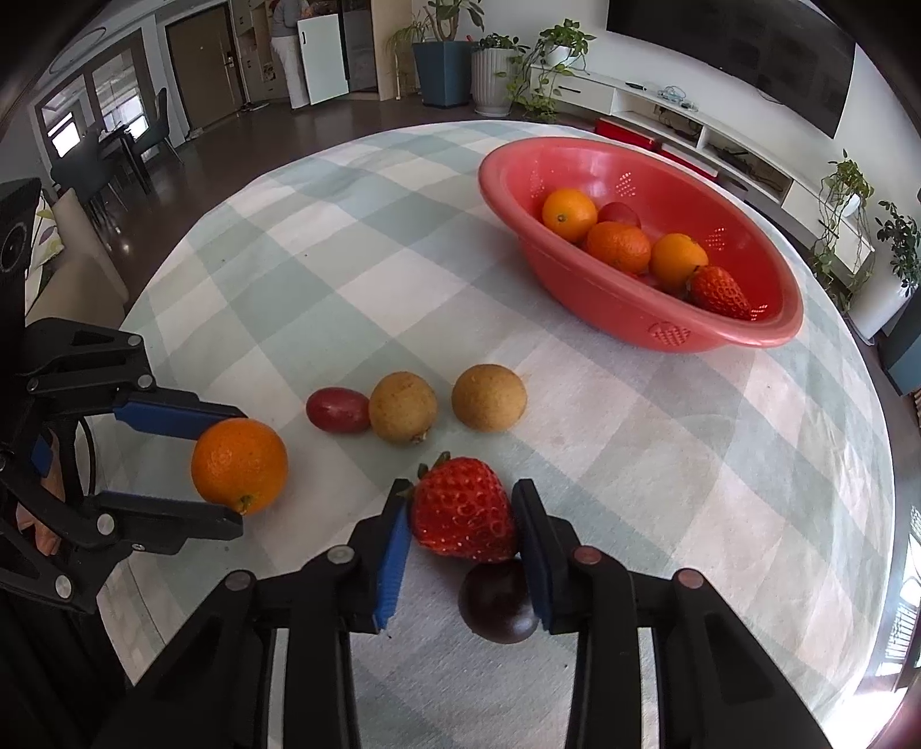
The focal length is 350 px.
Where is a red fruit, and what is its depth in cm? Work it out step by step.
Position in the image: (459, 510)
Opposite edges: (413, 498), (511, 515)
Size in pixels = √((511 − 413)² + (515 − 498)²) = 99 px
Actual size ≈ 3.1 cm
Depth = focal length × actual size / size in pixels = 350 × 3.1 / 99 = 11.0 cm
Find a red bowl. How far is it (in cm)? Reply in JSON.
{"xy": [519, 173], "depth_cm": 17.5}
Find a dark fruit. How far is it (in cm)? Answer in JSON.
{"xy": [494, 601], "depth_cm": 9.3}
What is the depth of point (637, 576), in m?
0.073
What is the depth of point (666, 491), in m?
0.129
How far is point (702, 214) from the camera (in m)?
0.186
